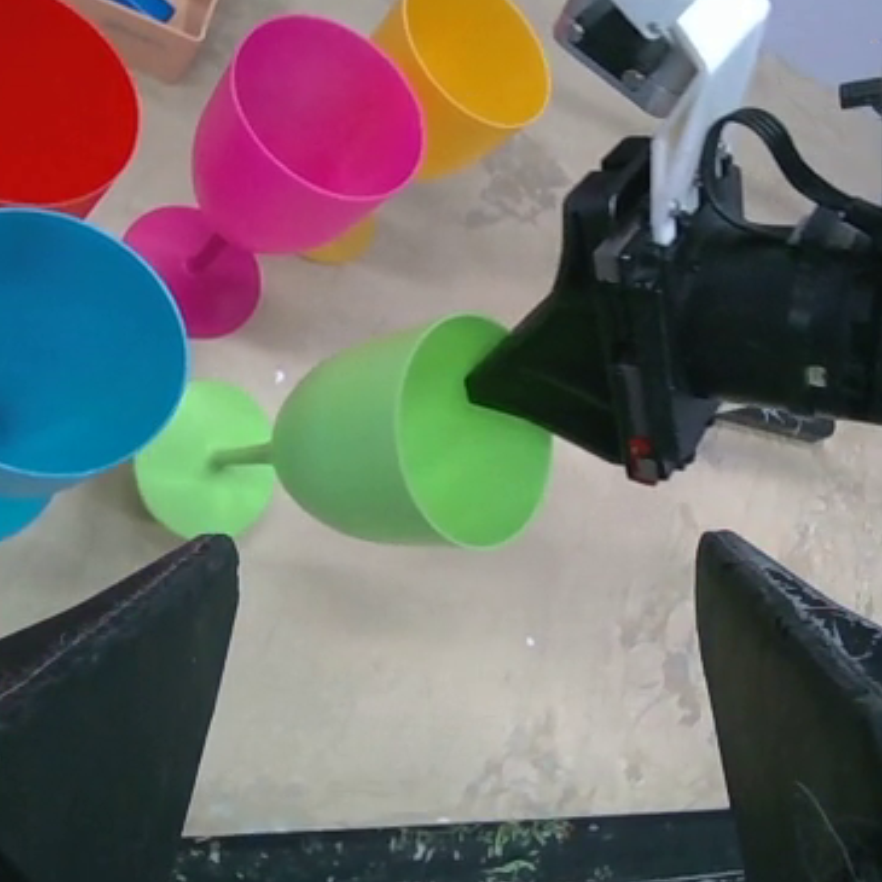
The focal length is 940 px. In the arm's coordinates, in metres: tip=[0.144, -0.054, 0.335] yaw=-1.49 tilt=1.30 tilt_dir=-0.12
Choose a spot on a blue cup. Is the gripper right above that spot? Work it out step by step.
Blue cup: pixel (35, 356)
Where the gripper would land: (25, 698)
Gap right in the image ≈ -0.036 m
Gap up in the image ≈ 0.112 m
Image right, in the arm's axes = (cos(yaw), sin(yaw)) = (cos(-1.49), sin(-1.49)) = (0.081, -0.997)
Image up, in the arm's axes = (-sin(yaw), cos(yaw)) = (0.997, 0.081)
Move = gap right × image right + gap up × image up = -0.036 × (0.081, -0.997) + 0.112 × (0.997, 0.081) = (0.109, 0.045) m
Target = tip + move = (0.144, -0.054) + (0.109, 0.045) = (0.253, -0.009) m
Length of the move = √(0.109² + 0.045²) = 0.118 m
Lined up (within 0.02 m)? 0.118 ≥ 0.02, so no
